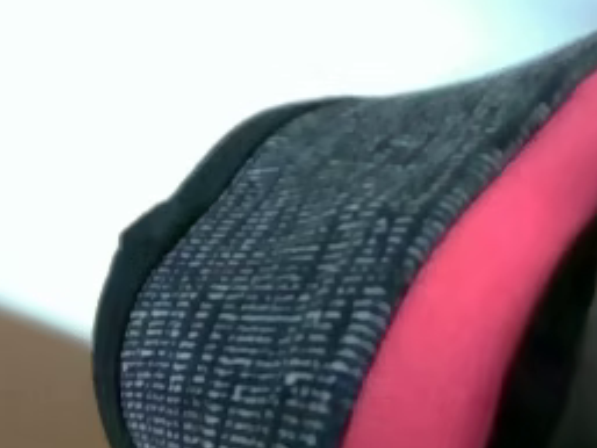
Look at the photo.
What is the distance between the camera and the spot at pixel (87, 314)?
406 millimeters
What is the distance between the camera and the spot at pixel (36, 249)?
358 millimeters
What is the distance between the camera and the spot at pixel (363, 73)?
261 millimeters
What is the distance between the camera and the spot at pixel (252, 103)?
275 millimeters
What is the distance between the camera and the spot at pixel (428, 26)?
244 millimeters
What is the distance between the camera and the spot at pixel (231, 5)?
243 millimeters
